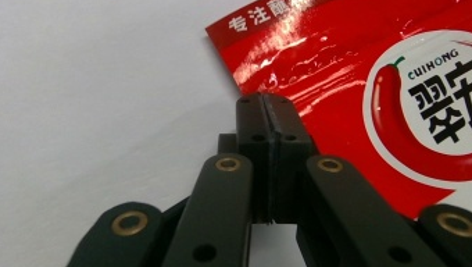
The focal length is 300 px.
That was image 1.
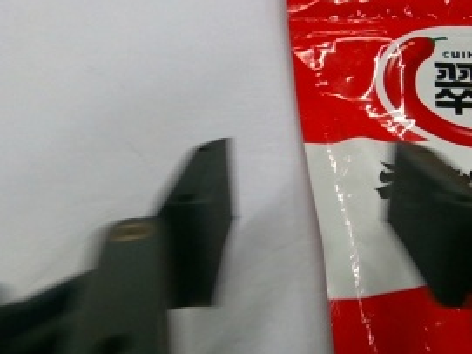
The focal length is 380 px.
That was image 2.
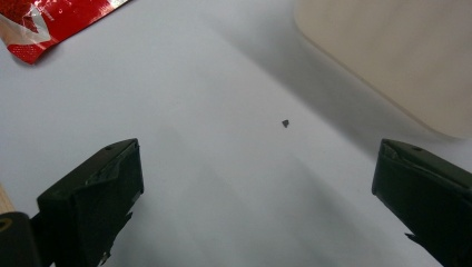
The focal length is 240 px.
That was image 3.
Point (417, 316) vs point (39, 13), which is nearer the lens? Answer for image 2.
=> point (417, 316)
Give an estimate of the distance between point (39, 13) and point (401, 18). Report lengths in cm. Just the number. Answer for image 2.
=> 16.9
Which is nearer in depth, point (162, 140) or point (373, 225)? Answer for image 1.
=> point (373, 225)
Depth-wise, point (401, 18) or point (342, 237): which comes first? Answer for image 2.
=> point (342, 237)
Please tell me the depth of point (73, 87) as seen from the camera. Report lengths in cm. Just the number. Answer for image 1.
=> 14.0
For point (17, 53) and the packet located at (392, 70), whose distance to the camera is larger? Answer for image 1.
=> packet located at (392, 70)
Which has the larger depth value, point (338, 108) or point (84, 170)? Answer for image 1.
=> point (338, 108)
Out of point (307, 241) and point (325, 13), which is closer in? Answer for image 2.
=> point (307, 241)
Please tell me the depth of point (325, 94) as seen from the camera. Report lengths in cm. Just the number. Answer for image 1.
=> 15.4
